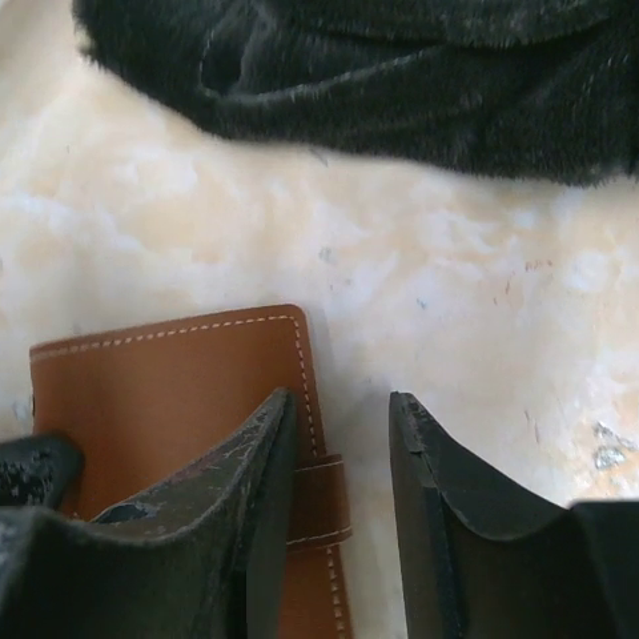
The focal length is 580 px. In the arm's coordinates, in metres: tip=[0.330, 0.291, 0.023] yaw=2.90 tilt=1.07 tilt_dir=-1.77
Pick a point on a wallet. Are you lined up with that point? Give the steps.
Wallet: at (147, 392)
Where the gripper would land if lowered vertically: (350, 405)
Error right in the picture: about -0.053 m
Error up in the picture: about 0.002 m
Picture right, in the arm's axes = (cos(yaw), sin(yaw)) = (cos(2.90), sin(2.90)) = (-0.971, 0.239)
Picture up, in the arm's axes = (-sin(yaw), cos(yaw)) = (-0.239, -0.971)
Move = error right * picture right + error up * picture up = -0.053 * (-0.971, 0.239) + 0.002 * (-0.239, -0.971) = (0.051, -0.015) m
New position = tip + move = (0.330, 0.291) + (0.051, -0.015) = (0.381, 0.276) m
Length of the move = sqrt(0.051^2 + (-0.015)^2) = 0.053 m
Lined up (within 0.02 m)? 0.053 >= 0.02, so no
